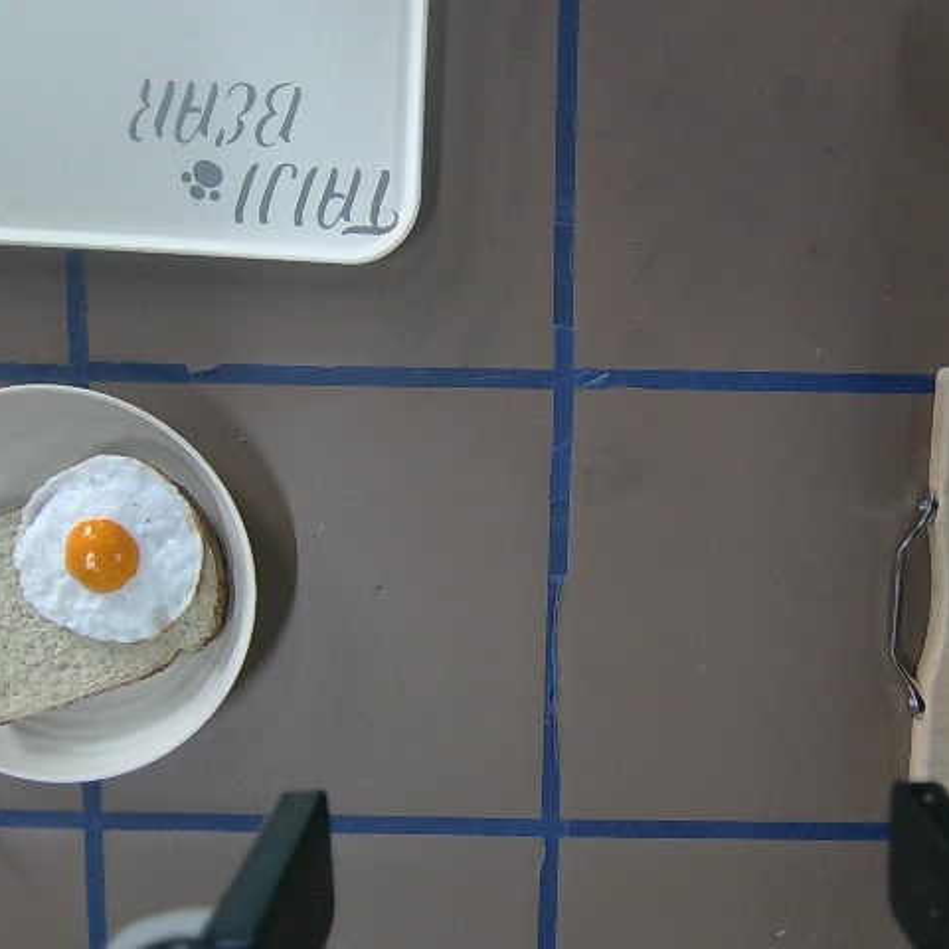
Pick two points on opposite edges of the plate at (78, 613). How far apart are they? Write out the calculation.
Actual size ≈ 19.5 cm
Edge pixels: (78, 390), (78, 779)
Size in the image = 779 - 390 = 389 px
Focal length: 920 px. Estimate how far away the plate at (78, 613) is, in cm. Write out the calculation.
Depth = focal length × actual size / size in the image = 920 × 19.5 / 389 = 46.1 cm
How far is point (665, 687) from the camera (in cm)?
48.3
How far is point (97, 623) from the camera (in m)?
0.450
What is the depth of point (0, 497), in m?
0.466
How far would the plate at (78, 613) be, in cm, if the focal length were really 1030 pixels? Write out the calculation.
Depth = focal length × actual size / size in the image = 1030 × 19.5 / 389 = 51.6 cm
